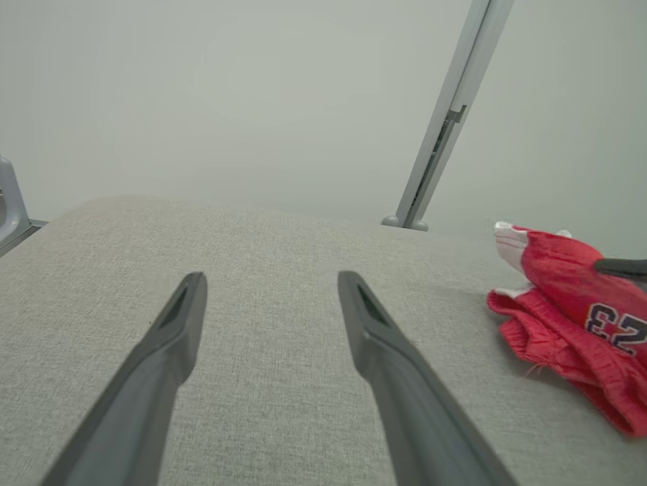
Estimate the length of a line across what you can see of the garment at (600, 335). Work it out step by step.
Actual span ≈ 7.8 cm
Opposite edges: (568, 381), (636, 285)
Span in pixels = √((636 - 568)² + (381 - 285)²) = 118 px
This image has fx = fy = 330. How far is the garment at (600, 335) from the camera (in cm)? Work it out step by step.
Distance = focal length × actual span / span in pixels = 330 × 7.8 / 118 = 21.8 cm
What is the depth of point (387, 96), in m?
0.655
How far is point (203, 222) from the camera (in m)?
0.402
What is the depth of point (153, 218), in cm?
40.0
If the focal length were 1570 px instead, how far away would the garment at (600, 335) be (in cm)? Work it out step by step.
Distance = focal length × actual span / span in pixels = 1570 × 7.8 / 118 = 103.8 cm
